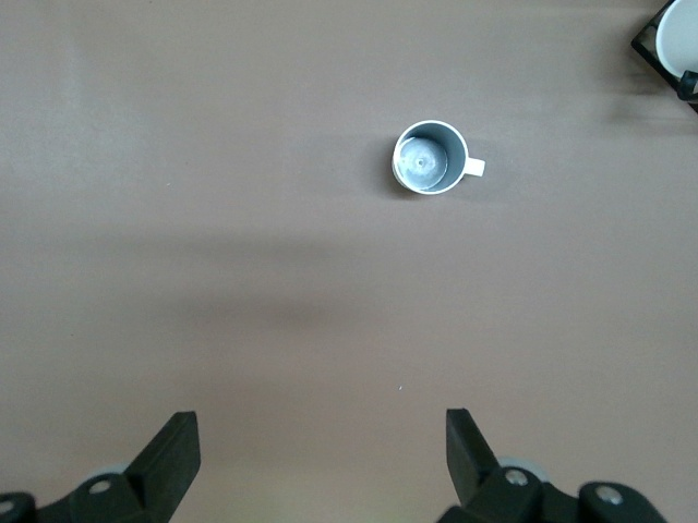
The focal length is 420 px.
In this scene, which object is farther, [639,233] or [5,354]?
[5,354]

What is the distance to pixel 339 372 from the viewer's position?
0.617 metres

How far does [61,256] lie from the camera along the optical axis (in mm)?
602

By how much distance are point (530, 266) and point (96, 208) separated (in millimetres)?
611

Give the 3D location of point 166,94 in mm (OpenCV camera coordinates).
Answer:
(-248, -226, 560)

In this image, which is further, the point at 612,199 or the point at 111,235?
the point at 111,235

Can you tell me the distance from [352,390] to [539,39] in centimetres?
53.5

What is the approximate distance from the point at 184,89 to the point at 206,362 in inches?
15.10

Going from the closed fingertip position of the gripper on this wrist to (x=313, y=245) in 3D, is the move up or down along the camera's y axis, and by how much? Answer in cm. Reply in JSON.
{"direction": "up", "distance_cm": 8.4}

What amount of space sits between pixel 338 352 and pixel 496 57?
0.450 metres

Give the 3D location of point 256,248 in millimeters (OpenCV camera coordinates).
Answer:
(-133, -20, 591)

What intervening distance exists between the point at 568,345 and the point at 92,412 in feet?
2.357

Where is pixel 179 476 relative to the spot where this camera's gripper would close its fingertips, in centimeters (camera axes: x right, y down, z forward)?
(-4.4, 0.8, -3.1)

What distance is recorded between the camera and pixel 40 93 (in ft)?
1.851

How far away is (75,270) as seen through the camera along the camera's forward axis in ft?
1.987

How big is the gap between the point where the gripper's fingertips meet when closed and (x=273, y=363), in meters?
0.475

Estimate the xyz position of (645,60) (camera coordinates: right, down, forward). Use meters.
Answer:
(0.371, -0.257, 0.528)

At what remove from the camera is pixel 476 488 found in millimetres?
114

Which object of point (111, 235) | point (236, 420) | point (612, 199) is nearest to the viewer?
point (612, 199)

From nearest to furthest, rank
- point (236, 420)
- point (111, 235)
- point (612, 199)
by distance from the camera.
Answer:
point (612, 199), point (111, 235), point (236, 420)

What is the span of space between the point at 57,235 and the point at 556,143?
70.2 centimetres

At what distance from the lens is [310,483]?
65.0 cm

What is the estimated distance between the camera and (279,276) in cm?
59.7

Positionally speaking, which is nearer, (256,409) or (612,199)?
(612,199)

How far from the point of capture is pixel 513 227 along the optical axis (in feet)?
1.876

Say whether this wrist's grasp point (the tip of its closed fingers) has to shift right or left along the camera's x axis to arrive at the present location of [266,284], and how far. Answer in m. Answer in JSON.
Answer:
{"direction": "left", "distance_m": 0.110}

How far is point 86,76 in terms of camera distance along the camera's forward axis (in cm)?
55.9
